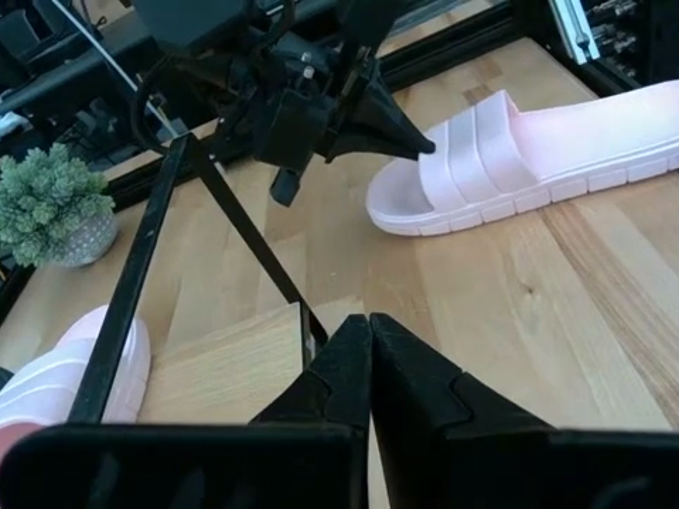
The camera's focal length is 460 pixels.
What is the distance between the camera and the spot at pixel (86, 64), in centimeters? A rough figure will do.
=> It's about 86 centimeters away.
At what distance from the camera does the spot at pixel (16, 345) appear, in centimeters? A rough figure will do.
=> 52 centimeters, roughly.
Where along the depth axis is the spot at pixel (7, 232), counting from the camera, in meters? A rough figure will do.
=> Maybe 0.49 meters.
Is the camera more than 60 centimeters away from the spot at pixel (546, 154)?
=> no
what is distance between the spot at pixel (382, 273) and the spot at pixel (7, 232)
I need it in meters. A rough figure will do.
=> ~0.42 meters
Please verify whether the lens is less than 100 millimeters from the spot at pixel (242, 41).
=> no
